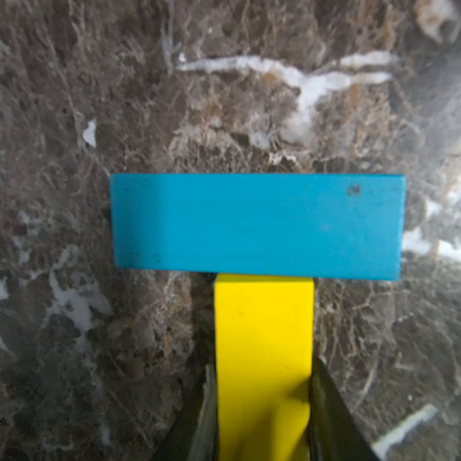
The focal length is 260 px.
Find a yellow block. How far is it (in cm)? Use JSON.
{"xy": [262, 306], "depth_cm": 7.8}
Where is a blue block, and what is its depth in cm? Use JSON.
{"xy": [257, 224], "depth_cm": 7.7}
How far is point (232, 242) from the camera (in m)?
0.078
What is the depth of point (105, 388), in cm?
10.9
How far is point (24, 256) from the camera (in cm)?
10.6
